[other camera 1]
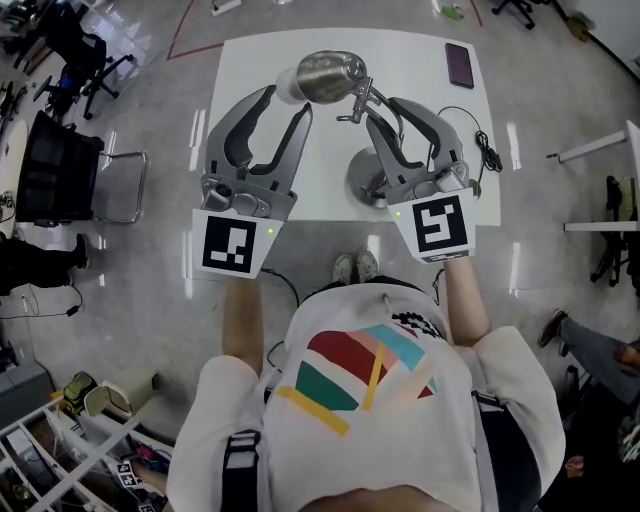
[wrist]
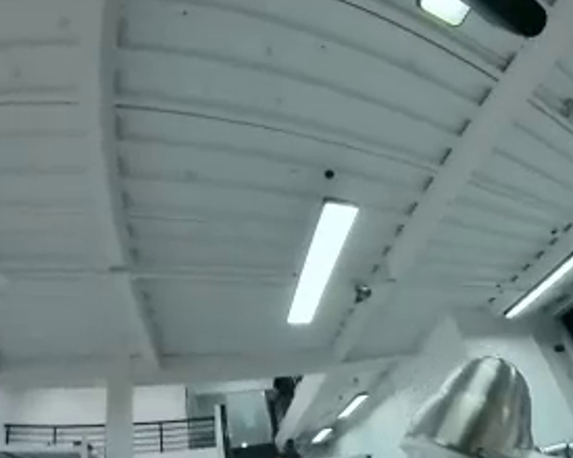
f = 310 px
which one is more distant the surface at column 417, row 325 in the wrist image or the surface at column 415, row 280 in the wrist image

The surface at column 417, row 325 in the wrist image.

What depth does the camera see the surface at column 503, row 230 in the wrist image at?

2.58 m.

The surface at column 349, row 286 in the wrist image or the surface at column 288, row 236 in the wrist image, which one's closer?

The surface at column 288, row 236 in the wrist image.

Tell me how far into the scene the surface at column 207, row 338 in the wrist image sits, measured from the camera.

3.35 m.

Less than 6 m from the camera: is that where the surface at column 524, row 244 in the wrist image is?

Yes.

